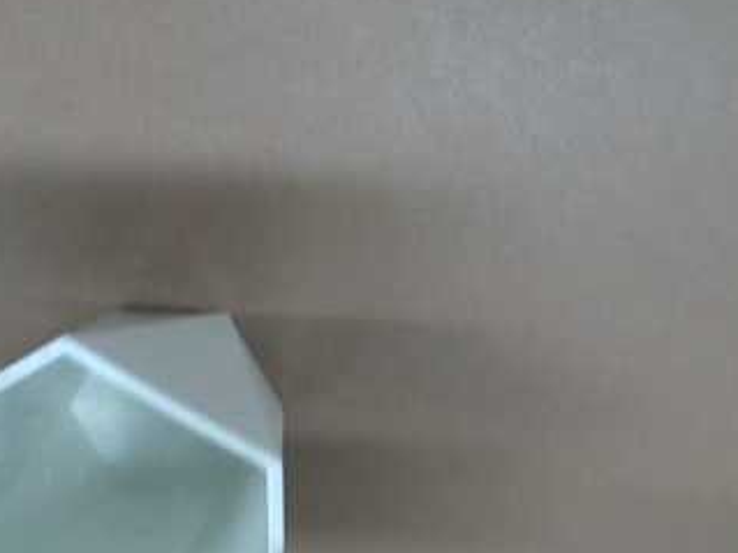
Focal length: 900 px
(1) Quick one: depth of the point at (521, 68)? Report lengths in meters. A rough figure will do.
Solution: The depth is 0.25 meters.
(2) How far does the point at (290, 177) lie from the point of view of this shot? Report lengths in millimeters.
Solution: 250 millimeters or so.
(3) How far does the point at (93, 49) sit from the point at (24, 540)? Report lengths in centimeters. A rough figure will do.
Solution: They're about 13 centimeters apart.
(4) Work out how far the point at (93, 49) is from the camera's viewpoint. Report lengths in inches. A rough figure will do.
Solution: Close to 10 inches.
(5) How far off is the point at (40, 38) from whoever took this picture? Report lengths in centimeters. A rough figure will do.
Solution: Its depth is about 24 centimeters.
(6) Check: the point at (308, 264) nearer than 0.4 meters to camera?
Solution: yes
